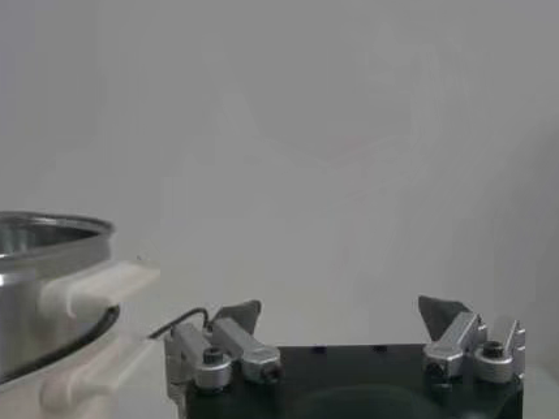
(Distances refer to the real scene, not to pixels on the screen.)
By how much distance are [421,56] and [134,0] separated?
1.436 ft

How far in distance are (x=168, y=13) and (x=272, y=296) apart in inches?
17.89

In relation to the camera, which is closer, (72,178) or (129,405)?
(129,405)

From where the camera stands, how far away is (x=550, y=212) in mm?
573

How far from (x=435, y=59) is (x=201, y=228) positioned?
426 mm

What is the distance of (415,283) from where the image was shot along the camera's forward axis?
615 millimetres

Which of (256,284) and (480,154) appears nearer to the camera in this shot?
(480,154)

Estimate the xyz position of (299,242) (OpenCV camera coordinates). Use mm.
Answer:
(31, 50, 647)

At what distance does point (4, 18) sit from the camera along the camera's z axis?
0.716m

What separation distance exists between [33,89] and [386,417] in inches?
30.18

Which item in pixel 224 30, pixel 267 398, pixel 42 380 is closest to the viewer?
pixel 267 398

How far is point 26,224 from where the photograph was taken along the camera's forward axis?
0.452 m

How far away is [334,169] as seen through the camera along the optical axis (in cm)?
63.5

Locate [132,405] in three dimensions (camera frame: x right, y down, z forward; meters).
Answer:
(-0.166, 0.224, 0.507)

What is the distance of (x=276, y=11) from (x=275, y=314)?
1.483ft

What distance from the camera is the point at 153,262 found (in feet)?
2.272

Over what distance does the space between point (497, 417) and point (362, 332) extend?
528 millimetres

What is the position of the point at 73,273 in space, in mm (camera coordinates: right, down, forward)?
(-135, 43, 300)

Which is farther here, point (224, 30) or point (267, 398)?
point (224, 30)

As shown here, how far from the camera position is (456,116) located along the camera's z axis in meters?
0.589

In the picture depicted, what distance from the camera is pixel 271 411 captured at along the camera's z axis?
0.435 feet

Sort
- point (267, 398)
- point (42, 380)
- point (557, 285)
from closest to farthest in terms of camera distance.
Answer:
1. point (267, 398)
2. point (42, 380)
3. point (557, 285)

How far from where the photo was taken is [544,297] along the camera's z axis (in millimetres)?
581
